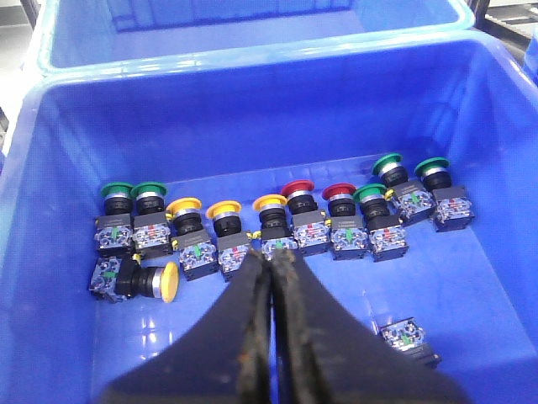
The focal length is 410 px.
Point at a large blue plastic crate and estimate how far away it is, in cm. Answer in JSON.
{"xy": [88, 34], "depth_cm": 51.7}
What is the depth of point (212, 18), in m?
0.687
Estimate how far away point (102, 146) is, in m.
0.419
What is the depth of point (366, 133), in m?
0.477
